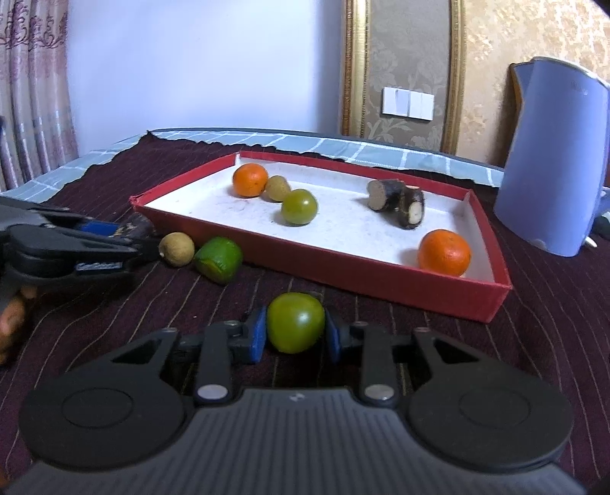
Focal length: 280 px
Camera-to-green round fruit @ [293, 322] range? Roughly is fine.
It's 5 in away.

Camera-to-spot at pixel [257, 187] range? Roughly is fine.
It's 12 in away.

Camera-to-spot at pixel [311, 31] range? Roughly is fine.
It's 30 in away.

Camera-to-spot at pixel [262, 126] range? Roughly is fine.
It's 38 in away.

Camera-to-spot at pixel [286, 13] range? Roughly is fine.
It's 29 in away.

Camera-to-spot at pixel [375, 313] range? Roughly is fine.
It's 7 in away.

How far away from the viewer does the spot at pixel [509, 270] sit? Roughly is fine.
I'd say 8 in.

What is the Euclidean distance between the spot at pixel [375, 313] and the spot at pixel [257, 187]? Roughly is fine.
I'd say 8 in.

